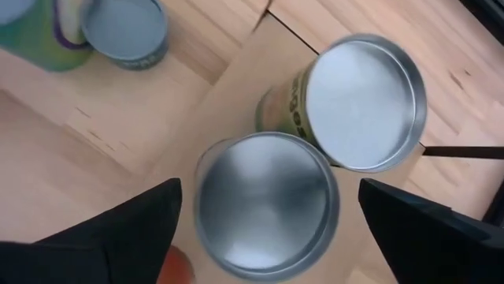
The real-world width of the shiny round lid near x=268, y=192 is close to 2.6 inches.
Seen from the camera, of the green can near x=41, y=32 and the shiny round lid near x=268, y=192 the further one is the green can.
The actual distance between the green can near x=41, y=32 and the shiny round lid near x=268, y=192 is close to 7.1 inches.
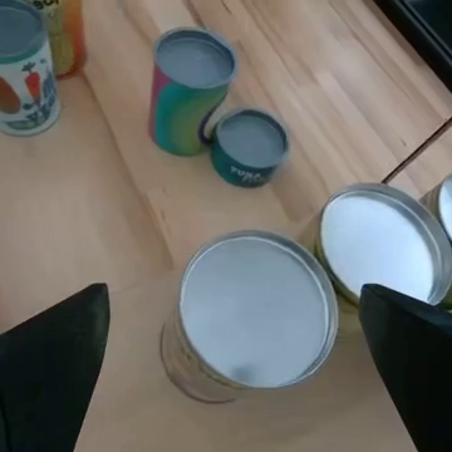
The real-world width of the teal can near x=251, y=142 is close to 2.6 inches.
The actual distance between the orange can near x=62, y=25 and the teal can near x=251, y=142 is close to 7.2 inches.
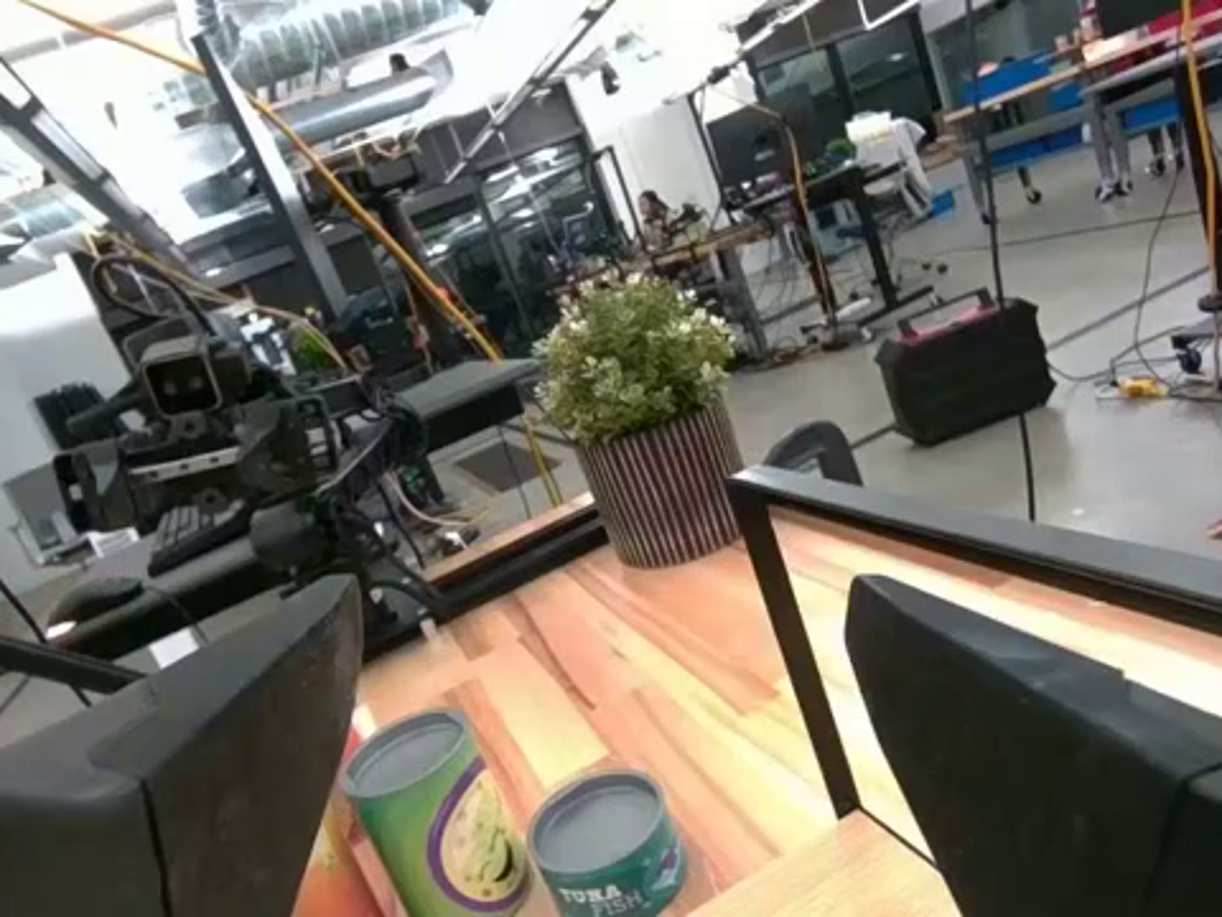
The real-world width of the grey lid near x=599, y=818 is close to 2.5 inches.
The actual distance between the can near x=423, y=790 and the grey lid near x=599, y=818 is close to 3.2 inches.
